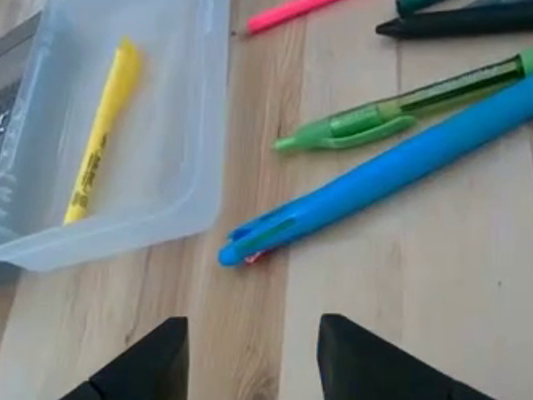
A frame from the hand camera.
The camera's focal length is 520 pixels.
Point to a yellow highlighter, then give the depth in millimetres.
(113, 98), 311 mm
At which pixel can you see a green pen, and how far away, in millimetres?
(463, 89), 191 mm
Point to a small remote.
Not visible.
